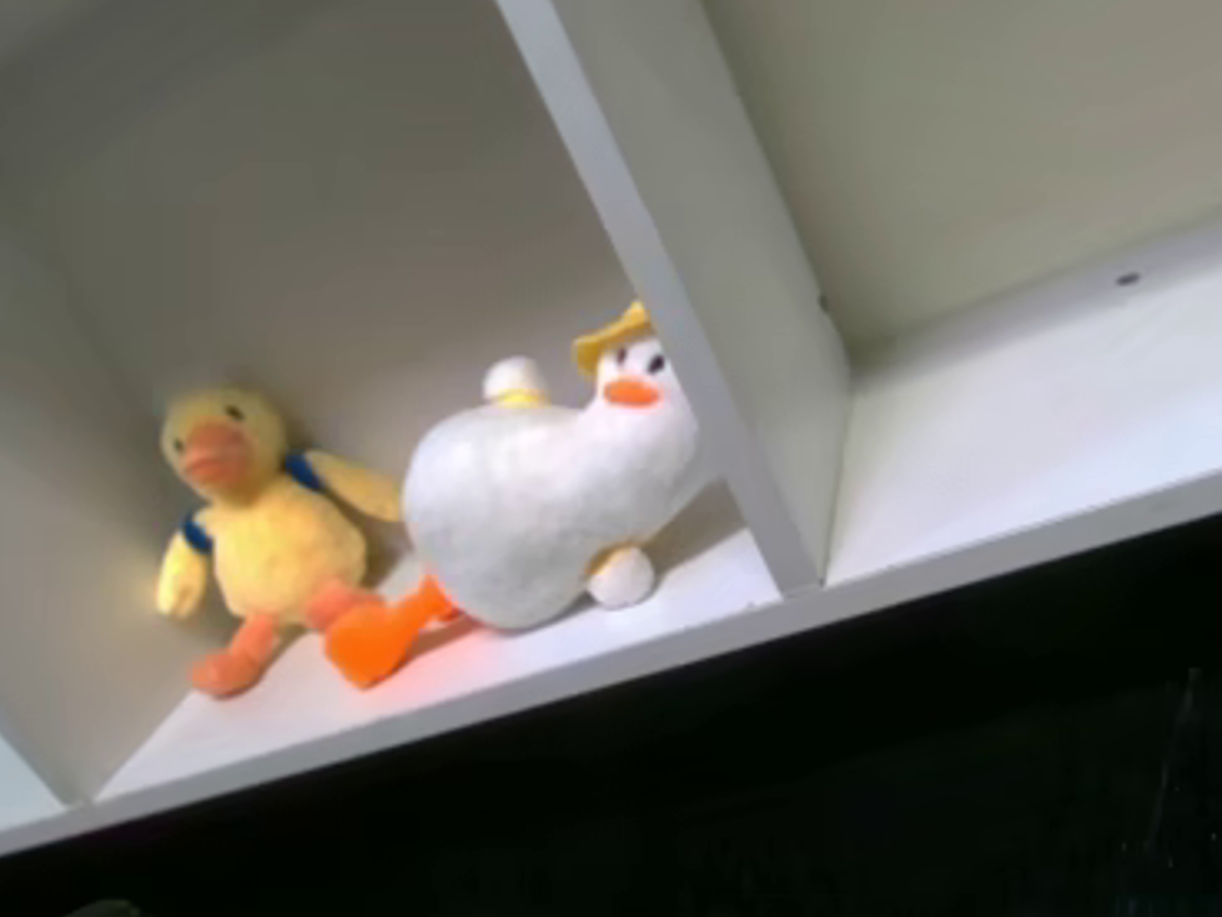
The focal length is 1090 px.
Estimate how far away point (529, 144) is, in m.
0.428
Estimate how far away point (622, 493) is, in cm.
34.5
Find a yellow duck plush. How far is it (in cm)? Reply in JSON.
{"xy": [273, 539], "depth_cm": 46.7}
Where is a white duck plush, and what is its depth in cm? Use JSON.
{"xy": [546, 486], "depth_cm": 34.7}
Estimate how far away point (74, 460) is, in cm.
47.4
